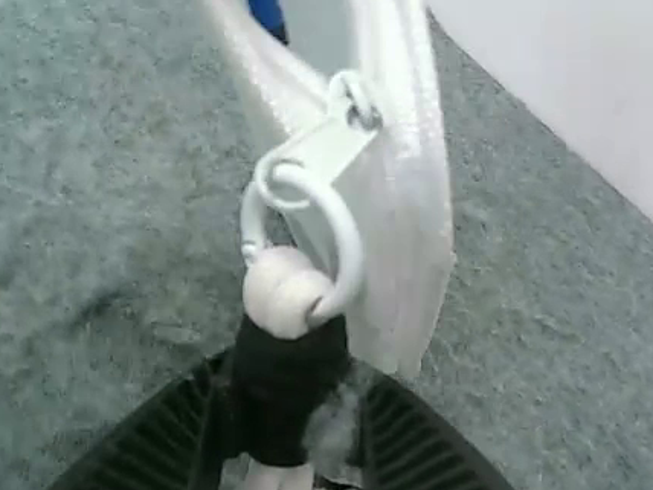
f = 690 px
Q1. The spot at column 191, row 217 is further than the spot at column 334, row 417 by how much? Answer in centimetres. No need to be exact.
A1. 18 cm

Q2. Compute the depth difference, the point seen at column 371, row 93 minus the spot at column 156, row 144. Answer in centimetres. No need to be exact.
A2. -20 cm

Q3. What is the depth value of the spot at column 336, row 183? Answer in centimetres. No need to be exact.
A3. 12 cm

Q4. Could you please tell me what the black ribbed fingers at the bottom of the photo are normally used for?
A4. Gripping and holding objects.

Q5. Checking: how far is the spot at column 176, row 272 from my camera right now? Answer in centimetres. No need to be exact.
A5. 28 cm

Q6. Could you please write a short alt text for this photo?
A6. A dark gripper is close to a pale ring linked to a white, strap-like item above a mottled grey-green surface.

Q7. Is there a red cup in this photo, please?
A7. No, there isn't one.

